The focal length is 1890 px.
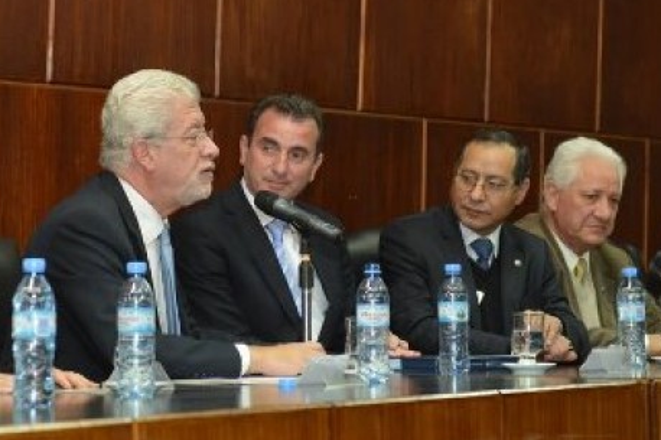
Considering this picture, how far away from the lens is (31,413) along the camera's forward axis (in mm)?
2769

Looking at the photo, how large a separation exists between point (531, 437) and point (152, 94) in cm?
137

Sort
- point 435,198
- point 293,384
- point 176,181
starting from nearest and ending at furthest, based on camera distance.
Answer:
point 293,384, point 176,181, point 435,198

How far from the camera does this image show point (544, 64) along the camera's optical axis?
6.91 metres

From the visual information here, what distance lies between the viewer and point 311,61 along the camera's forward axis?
19.7ft

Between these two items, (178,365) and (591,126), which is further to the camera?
(591,126)

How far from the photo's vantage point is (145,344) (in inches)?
131

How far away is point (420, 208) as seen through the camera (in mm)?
6427

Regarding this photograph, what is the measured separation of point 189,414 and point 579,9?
454cm

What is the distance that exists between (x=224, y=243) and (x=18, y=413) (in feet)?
6.53

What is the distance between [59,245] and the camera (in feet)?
13.3

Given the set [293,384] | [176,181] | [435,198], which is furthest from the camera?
[435,198]

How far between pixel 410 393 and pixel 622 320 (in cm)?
134

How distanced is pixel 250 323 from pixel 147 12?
117cm

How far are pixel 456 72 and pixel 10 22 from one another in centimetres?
195

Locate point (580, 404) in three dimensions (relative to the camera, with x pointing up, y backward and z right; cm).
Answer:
(-34, -358, 47)

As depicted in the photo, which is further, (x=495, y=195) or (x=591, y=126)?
(x=591, y=126)

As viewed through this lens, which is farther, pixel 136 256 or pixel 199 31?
pixel 199 31

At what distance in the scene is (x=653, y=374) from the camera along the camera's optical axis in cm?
402

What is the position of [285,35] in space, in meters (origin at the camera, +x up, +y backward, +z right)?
(0.58, -5.91, -0.14)

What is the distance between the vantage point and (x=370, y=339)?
3.73 metres

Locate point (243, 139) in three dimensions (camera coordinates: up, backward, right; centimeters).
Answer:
(22, -506, -23)

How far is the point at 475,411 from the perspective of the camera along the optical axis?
10.9 ft
